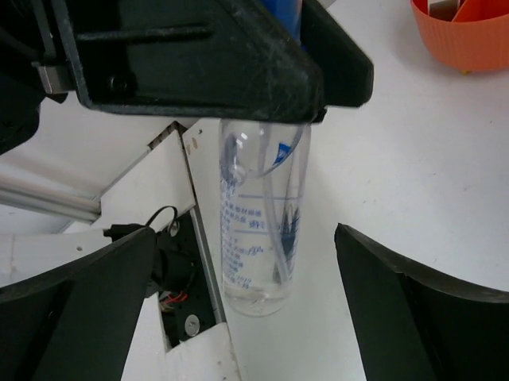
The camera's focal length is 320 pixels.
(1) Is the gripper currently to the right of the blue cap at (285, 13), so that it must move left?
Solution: nope
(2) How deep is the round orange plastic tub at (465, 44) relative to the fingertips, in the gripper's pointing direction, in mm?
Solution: approx. 214 millimetres
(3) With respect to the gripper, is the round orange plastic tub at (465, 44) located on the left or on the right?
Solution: right
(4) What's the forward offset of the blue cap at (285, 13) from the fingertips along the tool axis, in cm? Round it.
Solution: approx. 2 centimetres
